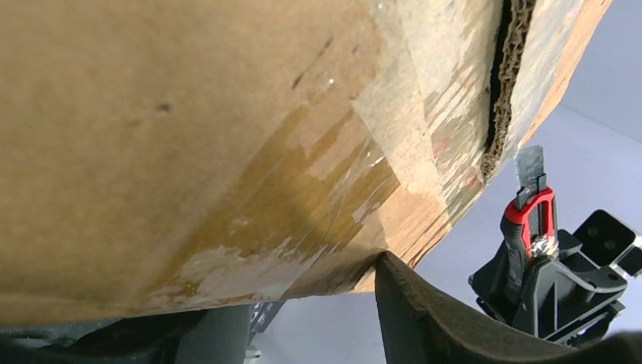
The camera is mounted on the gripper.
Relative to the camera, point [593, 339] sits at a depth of 354 millimeters.
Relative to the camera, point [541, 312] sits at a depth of 316 millimeters.
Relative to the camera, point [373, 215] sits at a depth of 107 millimeters.
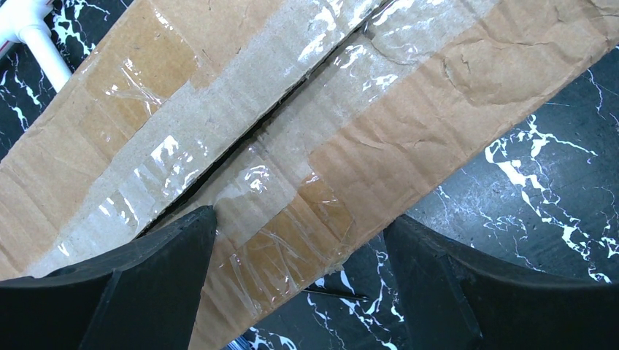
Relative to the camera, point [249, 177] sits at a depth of 135 millimeters.
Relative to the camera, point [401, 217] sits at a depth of 125 millimeters.
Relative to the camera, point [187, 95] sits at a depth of 127 millimeters.
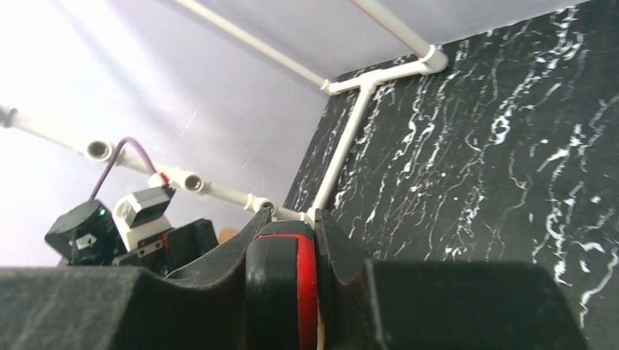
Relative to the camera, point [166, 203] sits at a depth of 361 millimeters.
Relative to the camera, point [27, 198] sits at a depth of 713 millimeters.
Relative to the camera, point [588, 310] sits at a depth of 285 millimeters.
